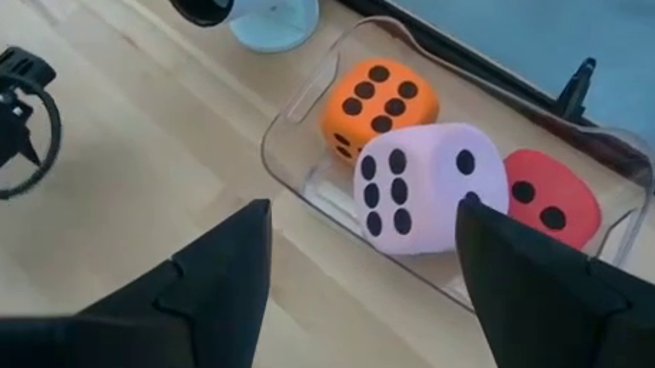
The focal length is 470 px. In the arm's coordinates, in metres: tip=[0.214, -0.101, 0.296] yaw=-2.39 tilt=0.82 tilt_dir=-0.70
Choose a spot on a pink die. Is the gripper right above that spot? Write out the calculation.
Pink die: at (425, 186)
Where the gripper would land: (384, 327)
Gap right in the picture ≈ 0.030 m
Gap up in the picture ≈ 0.070 m
Picture right, in the arm's axes = (cos(yaw), sin(yaw)) = (cos(-2.39), sin(-2.39)) = (-0.731, -0.683)
Picture up, in the arm's axes = (-sin(yaw), cos(yaw)) = (0.683, -0.731)
Move = gap right × picture right + gap up × picture up = 0.030 × (-0.731, -0.683) + 0.070 × (0.683, -0.731) = (0.026, -0.072) m
Target = tip + move = (0.214, -0.101) + (0.026, -0.072) = (0.240, -0.173) m
Distance to move = √(0.026² + (-0.072)²) = 0.077 m
Lined up (within 0.02 m)? 0.077 ≥ 0.02, so no
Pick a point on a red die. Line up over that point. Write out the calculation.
Red die: at (551, 196)
Where the gripper would land: (384, 327)
Gap right in the picture ≈ 0.129 m
Gap up in the picture ≈ 0.084 m
Picture right, in the arm's axes = (cos(yaw), sin(yaw)) = (cos(-2.39), sin(-2.39)) = (-0.731, -0.683)
Picture up, in the arm's axes = (-sin(yaw), cos(yaw)) = (0.683, -0.731)
Move = gap right × picture right + gap up × picture up = 0.129 × (-0.731, -0.683) + 0.084 × (0.683, -0.731) = (-0.037, -0.150) m
Target = tip + move = (0.214, -0.101) + (-0.037, -0.150) = (0.177, -0.251) m
Distance to move = √((-0.037)² + (-0.150)²) = 0.154 m
Lined up before moving (within 0.02 m)? 0.154 ≥ 0.02, so no
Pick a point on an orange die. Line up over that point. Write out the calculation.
Orange die: at (381, 105)
Where the gripper would land: (384, 327)
Gap right in the picture ≈ 0.006 m
Gap up in the picture ≈ 0.166 m
Picture right, in the arm's axes = (cos(yaw), sin(yaw)) = (cos(-2.39), sin(-2.39)) = (-0.731, -0.683)
Picture up, in the arm's axes = (-sin(yaw), cos(yaw)) = (0.683, -0.731)
Move = gap right × picture right + gap up × picture up = 0.006 × (-0.731, -0.683) + 0.166 × (0.683, -0.731) = (0.109, -0.125) m
Target = tip + move = (0.214, -0.101) + (0.109, -0.125) = (0.323, -0.226) m
Distance to move = √(0.109² + (-0.125)²) = 0.166 m
Lined up before moving (within 0.02 m)? 0.166 ≥ 0.02, so no
